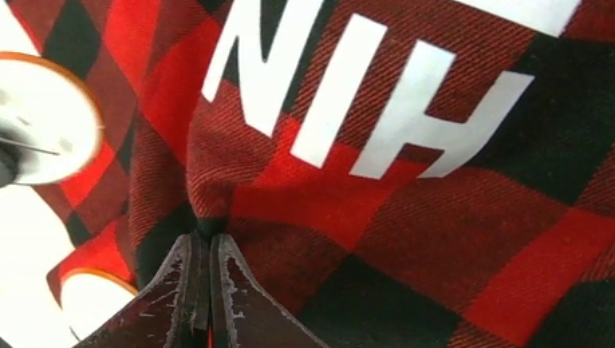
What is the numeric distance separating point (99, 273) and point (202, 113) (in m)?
0.053

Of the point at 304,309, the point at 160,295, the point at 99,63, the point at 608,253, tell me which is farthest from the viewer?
the point at 99,63

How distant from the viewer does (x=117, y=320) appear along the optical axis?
0.087m

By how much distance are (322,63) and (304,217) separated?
41 millimetres

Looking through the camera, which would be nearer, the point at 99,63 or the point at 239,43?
the point at 239,43

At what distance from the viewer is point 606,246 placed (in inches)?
5.06

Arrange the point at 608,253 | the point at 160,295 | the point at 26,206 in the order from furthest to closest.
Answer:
the point at 26,206
the point at 608,253
the point at 160,295

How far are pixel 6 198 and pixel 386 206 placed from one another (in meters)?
0.232

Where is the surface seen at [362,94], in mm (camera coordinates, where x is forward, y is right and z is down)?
(132, 12, -18)

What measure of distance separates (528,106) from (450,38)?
25mm

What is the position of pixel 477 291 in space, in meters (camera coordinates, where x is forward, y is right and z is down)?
(0.135, 0.037, 0.026)

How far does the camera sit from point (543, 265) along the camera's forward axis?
0.131 meters

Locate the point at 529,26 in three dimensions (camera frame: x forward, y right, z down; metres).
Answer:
(0.121, 0.043, -0.029)

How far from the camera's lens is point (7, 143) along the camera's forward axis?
142 millimetres

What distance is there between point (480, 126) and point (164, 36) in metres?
0.097

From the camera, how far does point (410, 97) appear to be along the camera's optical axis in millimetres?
130

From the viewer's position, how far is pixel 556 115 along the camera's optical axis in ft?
0.457

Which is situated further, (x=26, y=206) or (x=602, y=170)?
(x=26, y=206)

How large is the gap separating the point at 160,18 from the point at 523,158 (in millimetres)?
113

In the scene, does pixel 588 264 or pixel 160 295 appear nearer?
pixel 160 295

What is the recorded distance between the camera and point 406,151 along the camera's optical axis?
5.45 inches

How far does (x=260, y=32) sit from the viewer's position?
13.6 cm

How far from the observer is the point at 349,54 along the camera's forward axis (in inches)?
5.14
